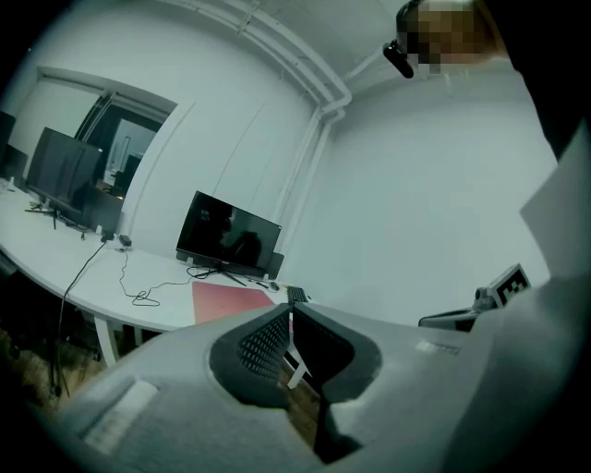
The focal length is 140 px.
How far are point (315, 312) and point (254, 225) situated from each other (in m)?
0.894

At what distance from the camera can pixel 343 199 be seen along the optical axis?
1273 millimetres

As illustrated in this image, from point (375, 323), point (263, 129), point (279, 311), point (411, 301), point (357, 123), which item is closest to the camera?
point (375, 323)

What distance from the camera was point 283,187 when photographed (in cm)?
123.8

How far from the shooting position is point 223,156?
3.043ft

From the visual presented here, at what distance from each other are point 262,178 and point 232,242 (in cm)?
63.3

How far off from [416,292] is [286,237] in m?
1.078

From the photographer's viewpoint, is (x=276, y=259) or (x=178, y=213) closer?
(x=178, y=213)

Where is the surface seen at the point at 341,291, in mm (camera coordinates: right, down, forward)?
(363, 435, 1001)

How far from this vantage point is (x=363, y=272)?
932 mm

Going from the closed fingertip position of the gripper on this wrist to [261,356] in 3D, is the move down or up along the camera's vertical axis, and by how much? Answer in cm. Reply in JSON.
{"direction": "down", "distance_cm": 1.9}

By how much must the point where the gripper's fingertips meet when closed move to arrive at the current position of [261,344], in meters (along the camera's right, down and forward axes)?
(-0.027, 0.010, -0.042)

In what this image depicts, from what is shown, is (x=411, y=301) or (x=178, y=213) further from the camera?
(x=178, y=213)

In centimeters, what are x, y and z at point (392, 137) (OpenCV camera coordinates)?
(96.4, -95.6, 102.6)

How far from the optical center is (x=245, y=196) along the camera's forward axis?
3.567ft

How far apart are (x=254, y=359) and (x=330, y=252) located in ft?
3.887

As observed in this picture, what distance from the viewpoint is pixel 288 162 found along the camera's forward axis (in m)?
1.290

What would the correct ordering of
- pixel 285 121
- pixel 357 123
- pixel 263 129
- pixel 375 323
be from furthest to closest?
pixel 357 123
pixel 285 121
pixel 263 129
pixel 375 323

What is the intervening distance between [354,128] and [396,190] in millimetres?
1141

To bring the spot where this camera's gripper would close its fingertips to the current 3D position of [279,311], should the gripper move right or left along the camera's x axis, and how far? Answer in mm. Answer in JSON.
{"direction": "left", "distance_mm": 18}

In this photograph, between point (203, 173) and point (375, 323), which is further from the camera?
point (203, 173)

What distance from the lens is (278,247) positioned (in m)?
1.324

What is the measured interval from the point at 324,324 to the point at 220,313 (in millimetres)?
593

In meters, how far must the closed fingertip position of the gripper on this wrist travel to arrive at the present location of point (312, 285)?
1.181

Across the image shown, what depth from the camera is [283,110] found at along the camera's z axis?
1152 mm

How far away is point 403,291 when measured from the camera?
2.300 ft

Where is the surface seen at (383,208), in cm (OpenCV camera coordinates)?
(68.9, -20.6, 95.7)
